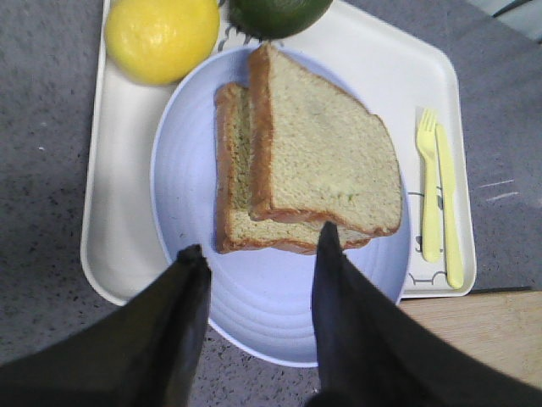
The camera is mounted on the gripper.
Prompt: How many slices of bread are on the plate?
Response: Two slices

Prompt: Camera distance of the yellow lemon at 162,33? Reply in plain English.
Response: About 0.24 meters from the camera.

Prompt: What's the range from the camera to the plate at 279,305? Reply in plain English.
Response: It's roughly 0.29 meters from the lens.

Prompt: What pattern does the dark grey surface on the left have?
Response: It is speckled with small lighter flecks.

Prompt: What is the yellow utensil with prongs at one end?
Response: Fork

